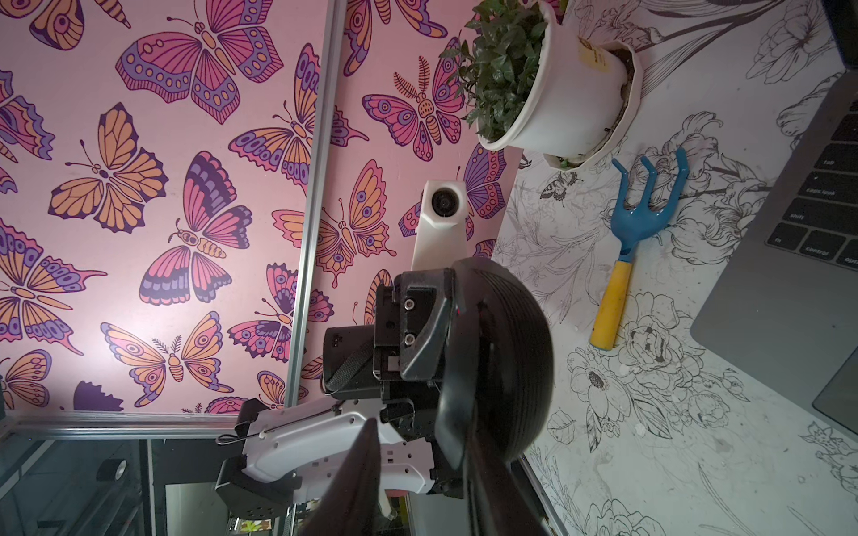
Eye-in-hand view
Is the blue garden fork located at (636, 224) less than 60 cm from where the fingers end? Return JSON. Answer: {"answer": true}
